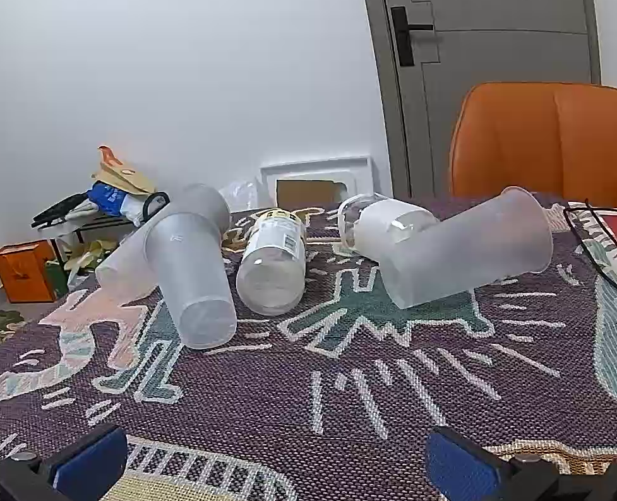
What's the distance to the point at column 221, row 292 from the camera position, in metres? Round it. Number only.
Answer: 0.38
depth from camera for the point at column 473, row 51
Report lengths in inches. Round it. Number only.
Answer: 57
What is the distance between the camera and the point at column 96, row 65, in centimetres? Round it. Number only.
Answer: 190
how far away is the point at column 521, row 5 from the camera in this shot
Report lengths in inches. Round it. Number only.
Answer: 52
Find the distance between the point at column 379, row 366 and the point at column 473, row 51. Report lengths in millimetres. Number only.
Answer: 1463
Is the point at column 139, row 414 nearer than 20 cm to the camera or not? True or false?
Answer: False.
